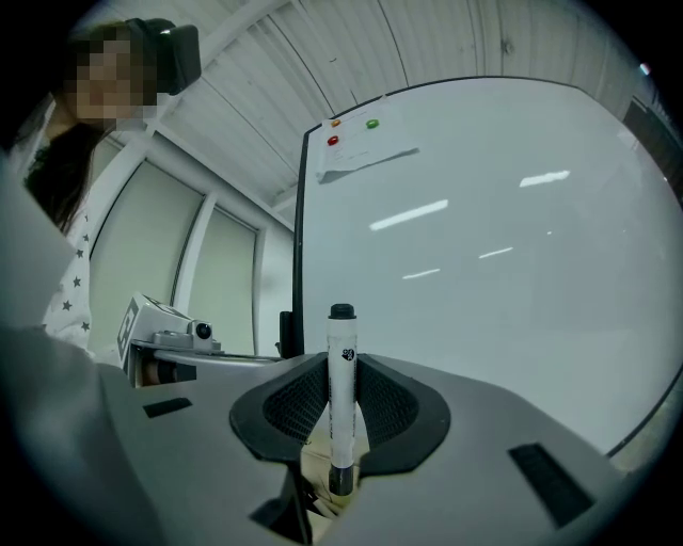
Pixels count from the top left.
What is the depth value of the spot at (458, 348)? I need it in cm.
approx. 15.1 cm
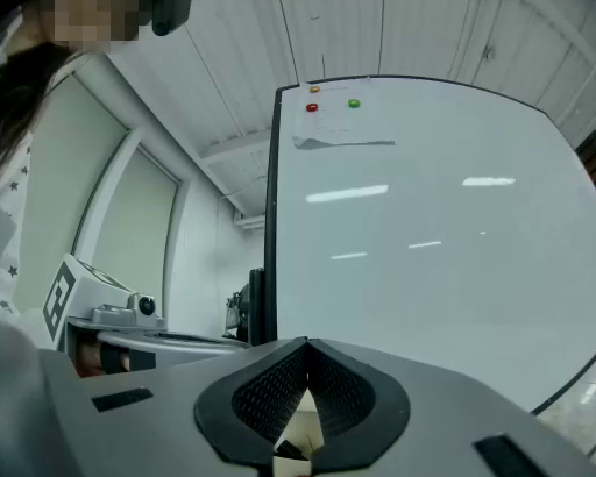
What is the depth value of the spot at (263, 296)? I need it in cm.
approx. 23.9 cm
